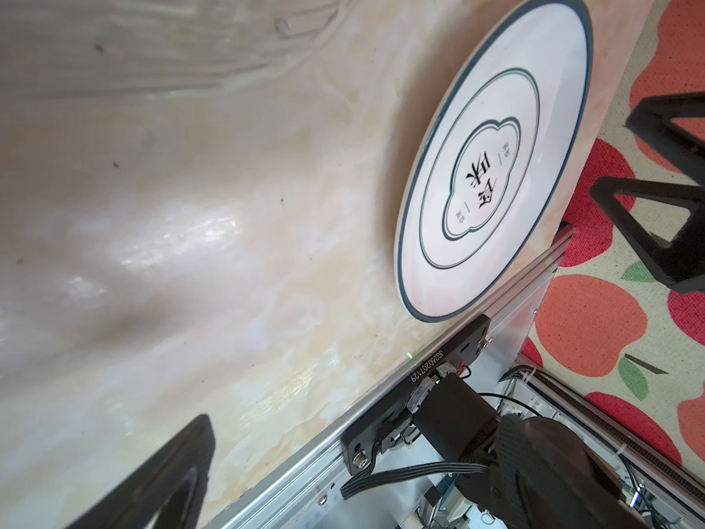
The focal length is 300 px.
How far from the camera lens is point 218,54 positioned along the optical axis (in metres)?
0.080

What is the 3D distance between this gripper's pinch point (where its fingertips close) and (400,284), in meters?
0.079

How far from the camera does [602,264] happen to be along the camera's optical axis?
40.9 centimetres

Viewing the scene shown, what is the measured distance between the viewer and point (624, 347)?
0.430m

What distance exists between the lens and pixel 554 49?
15.8 centimetres

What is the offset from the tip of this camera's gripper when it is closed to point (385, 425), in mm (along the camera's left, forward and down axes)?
(-29, 171, 85)

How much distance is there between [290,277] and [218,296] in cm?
3.1

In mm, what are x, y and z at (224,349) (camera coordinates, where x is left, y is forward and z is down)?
(55, 129, 34)

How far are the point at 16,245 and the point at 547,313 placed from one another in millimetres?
611

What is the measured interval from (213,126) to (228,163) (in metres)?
0.011

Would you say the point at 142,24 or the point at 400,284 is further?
the point at 400,284

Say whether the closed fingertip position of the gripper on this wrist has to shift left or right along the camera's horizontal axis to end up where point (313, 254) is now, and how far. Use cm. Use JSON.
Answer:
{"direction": "left", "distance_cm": 1.8}

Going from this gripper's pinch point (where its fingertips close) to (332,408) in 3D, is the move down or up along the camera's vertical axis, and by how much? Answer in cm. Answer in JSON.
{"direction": "down", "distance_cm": 4.7}

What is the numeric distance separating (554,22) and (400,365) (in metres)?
0.231

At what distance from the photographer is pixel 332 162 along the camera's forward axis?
0.119m

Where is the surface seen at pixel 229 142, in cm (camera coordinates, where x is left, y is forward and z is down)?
(3.8, 9.2, -3.6)

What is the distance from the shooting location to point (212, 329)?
0.121m

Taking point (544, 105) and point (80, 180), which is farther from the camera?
point (544, 105)

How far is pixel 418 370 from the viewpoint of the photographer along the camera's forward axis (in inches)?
10.70

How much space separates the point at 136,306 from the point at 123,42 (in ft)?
0.230

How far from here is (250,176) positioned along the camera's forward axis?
10.1cm

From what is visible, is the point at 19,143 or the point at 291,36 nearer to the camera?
the point at 19,143

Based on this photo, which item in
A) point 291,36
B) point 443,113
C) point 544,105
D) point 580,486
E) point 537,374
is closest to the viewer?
point 580,486

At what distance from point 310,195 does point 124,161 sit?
0.059 meters

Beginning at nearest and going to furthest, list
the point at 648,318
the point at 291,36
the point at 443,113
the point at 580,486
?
the point at 580,486, the point at 291,36, the point at 443,113, the point at 648,318

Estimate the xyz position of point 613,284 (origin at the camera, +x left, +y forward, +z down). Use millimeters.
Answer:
(-365, 409, 27)

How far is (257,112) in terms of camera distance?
0.093 meters
